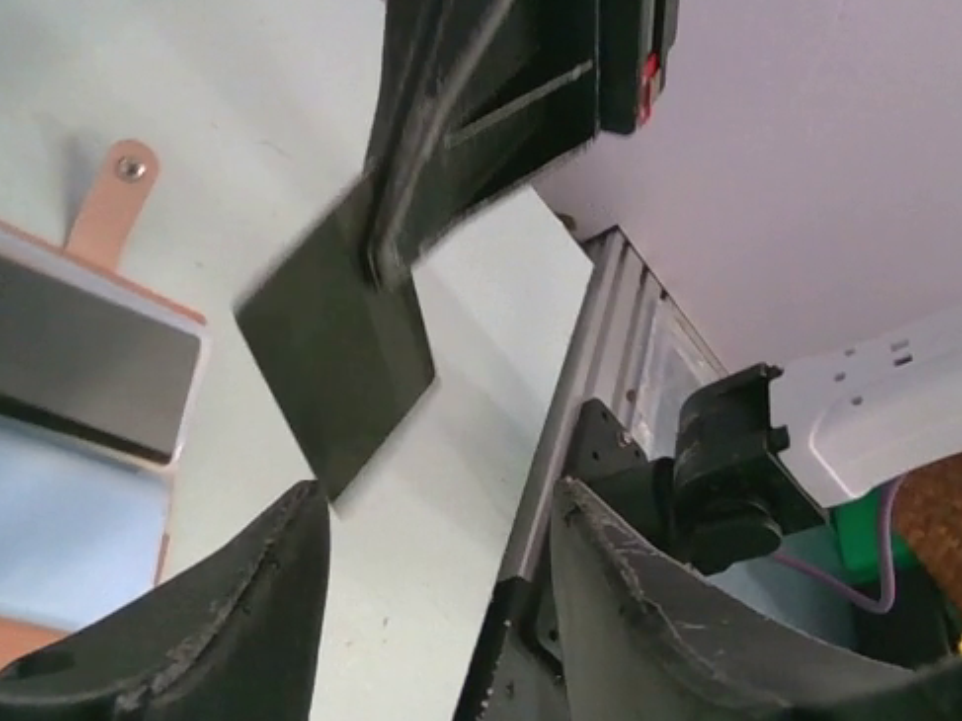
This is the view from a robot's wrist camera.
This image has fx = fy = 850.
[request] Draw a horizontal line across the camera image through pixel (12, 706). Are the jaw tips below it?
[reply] no
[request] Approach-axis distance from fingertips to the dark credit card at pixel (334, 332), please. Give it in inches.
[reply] 2.4 inches
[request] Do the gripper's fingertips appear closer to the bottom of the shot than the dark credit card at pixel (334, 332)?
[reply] yes
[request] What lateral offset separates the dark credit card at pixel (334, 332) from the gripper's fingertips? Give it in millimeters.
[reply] left: 25 millimeters
